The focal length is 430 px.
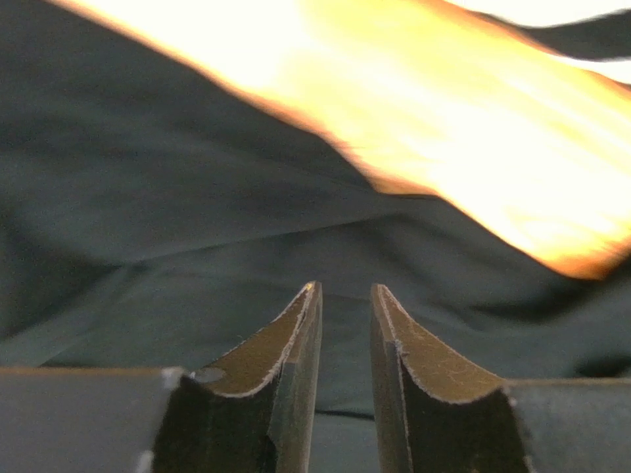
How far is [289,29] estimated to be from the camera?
0.226 m

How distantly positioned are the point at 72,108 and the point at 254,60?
0.093 meters

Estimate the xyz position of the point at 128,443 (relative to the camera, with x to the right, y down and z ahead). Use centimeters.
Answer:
(-1.3, 1.5, 3.1)

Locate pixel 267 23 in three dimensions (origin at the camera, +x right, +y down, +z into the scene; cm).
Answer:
(-2.5, -11.0, 22.4)

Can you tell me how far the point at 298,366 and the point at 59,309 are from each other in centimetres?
21.0

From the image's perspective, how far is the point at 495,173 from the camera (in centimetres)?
27.3

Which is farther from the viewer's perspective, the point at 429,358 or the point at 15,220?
the point at 15,220

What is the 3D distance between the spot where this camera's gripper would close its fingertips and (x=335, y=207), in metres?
0.117

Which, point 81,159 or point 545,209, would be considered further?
point 545,209

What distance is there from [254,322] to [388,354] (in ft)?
0.597

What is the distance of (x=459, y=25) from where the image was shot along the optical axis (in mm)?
241

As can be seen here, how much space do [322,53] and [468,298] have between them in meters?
0.189

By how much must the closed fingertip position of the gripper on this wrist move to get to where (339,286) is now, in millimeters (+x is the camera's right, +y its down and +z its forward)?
(5, 12, 127)

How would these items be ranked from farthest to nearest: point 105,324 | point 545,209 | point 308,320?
point 545,209, point 105,324, point 308,320

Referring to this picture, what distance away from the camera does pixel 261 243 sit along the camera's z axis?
258 mm

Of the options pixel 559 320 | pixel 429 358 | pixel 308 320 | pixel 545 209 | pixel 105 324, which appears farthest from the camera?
pixel 559 320

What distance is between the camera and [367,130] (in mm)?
250

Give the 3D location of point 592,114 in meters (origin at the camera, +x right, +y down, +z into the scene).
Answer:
(0.188, -0.083, 0.274)

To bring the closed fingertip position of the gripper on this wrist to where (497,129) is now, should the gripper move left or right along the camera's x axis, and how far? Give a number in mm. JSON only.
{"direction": "right", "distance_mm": 106}

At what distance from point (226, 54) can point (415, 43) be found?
105 millimetres

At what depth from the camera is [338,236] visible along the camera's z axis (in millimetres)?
265

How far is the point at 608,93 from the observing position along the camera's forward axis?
272mm

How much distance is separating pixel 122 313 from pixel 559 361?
32.8 cm

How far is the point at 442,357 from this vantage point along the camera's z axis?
3.30 inches

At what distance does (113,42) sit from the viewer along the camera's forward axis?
0.214 metres

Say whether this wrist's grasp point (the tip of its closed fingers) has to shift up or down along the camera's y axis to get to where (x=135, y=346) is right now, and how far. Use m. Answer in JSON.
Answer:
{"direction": "down", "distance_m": 0.046}

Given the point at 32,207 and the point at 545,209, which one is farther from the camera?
the point at 545,209
